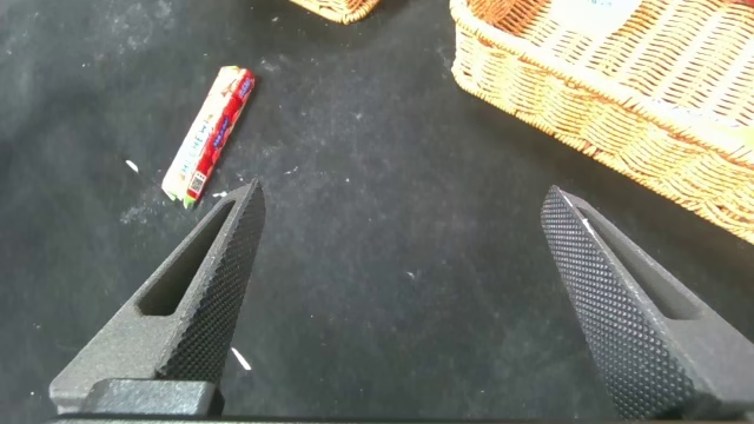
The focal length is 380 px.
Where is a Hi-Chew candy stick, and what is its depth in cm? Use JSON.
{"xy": [190, 171], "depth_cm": 31.8}
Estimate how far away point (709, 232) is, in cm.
23.4
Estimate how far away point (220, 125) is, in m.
0.33
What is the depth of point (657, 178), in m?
0.24
